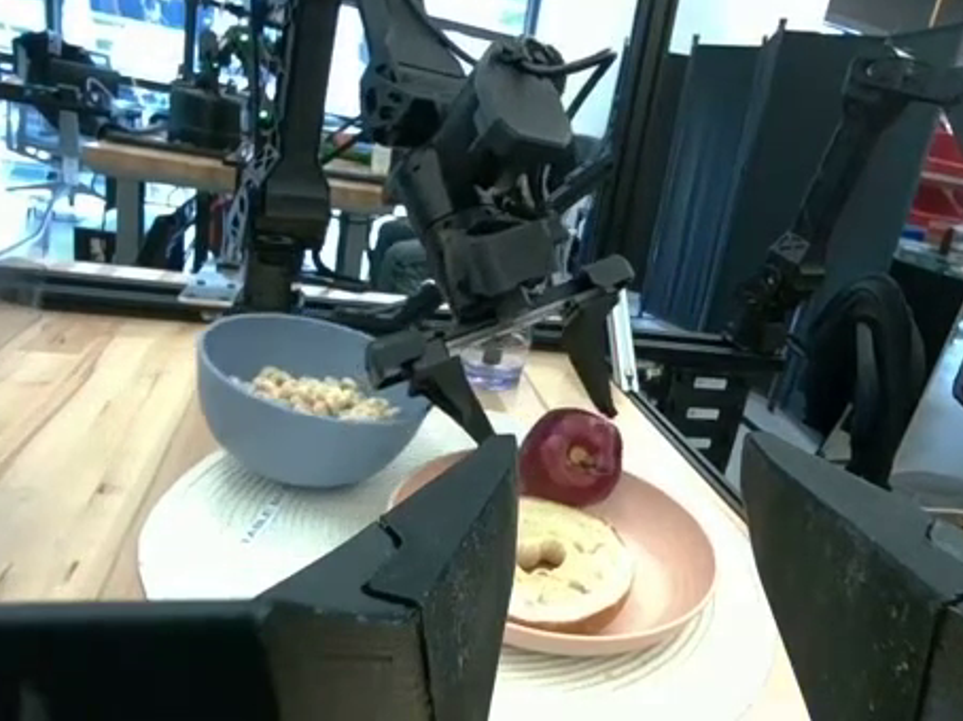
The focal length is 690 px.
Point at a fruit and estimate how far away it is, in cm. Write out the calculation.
Position in the image: (573, 444)
Endpoints: (570, 410), (570, 505)
Span in the image = 505 - 410 = 95 px
True span ≈ 5.9 cm
Distance = focal length × true span / span in the image = 690 × 5.9 / 95 = 42.9 cm
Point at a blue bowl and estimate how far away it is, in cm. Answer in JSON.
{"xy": [314, 452], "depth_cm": 39.9}
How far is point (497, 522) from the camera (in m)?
0.086
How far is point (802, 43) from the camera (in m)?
3.360
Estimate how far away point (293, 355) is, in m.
0.507
